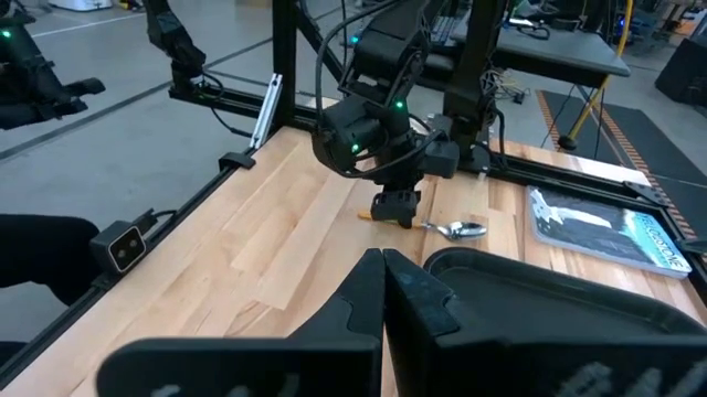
| camera range to the surface at (275, 42) (centimetres) | 69.1 |
| distance between the surface at (485, 263) and the surface at (626, 92) (centimetres) | 534.7 |
| the surface at (485, 263) distance to camera (centimetres) | 50.5 |
| range the surface at (696, 196) to the surface at (233, 224) (centimetres) | 337.0 |
